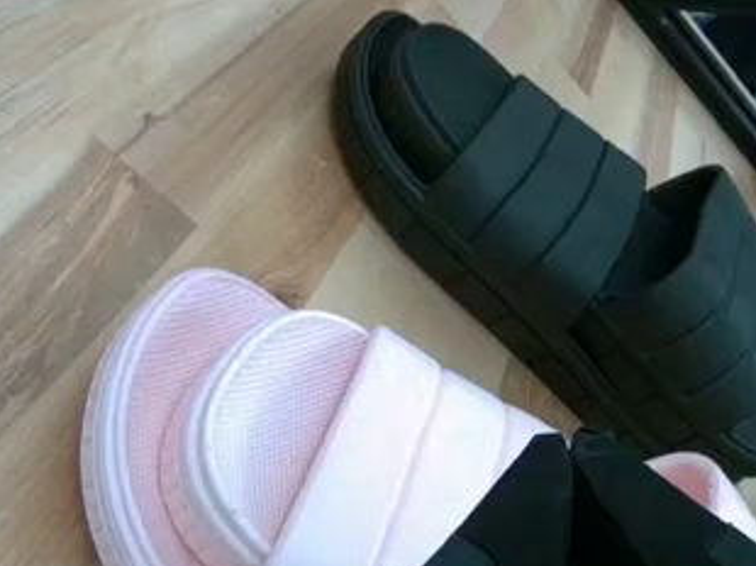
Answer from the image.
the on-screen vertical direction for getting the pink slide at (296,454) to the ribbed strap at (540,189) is up
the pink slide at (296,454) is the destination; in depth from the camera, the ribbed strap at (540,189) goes closer
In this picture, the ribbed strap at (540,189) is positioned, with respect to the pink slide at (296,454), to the right.
